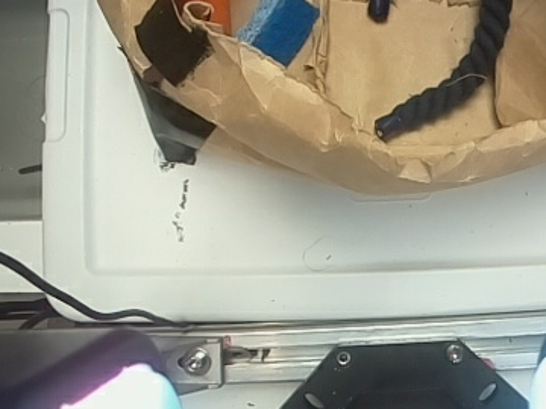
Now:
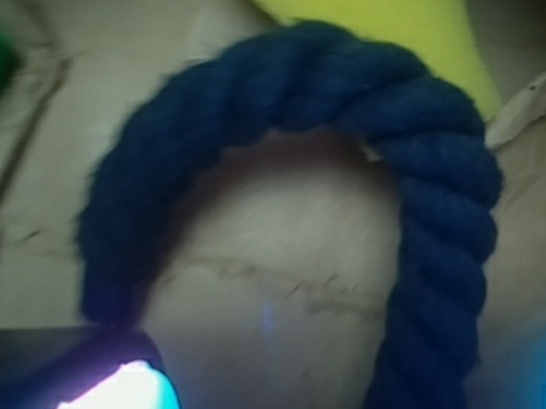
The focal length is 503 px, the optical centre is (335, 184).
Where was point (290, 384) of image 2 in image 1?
[446, 32]
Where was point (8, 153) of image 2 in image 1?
out of view
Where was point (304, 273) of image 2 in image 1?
out of view
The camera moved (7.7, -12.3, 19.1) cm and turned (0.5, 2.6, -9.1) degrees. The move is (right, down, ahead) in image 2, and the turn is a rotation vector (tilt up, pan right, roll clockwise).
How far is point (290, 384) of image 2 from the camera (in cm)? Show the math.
Match in image 1: (446, 32)
Lens distortion: small
With the camera's turn undone = (446, 32) rotated by (-0.5, -2.6, 9.1) degrees = (444, 56)
Disparity in y = 56 - 384 = -328 px
Pixels from centre = 56 - 184 = -128 px
Depth = (focal length * move down - pixels from centre * move ahead) / disparity = (503 * (-12.3) - (-128) * 19.1) / (-328) = (-6186.9 - (-2444.8)) / (-328) = -3742.1 / (-328) = 11.4 cm
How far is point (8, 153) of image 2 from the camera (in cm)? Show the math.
Match in image 1: out of view, so can't triangulate
Depth: about 11.0 cm
